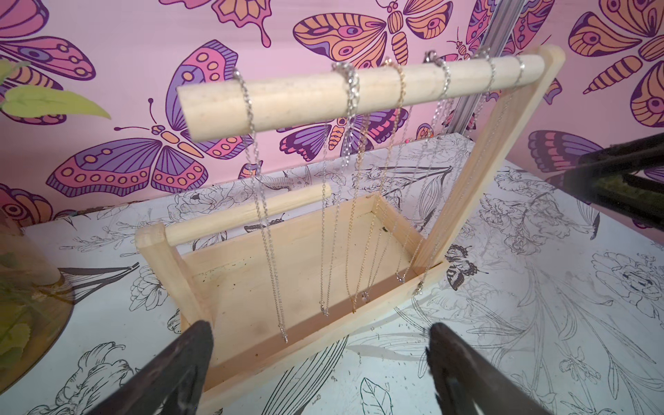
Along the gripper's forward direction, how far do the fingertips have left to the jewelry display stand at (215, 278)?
For the fingertips to be even with the jewelry display stand at (215, 278), the arm must advance 16.2 cm.

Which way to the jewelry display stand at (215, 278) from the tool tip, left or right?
Horizontally, the jewelry display stand at (215, 278) is offset from the gripper to the left.

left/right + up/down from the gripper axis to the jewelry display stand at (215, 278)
To line the gripper up with the jewelry display stand at (215, 278) in its own frame, it should move 13.3 cm left and 12.6 cm down.

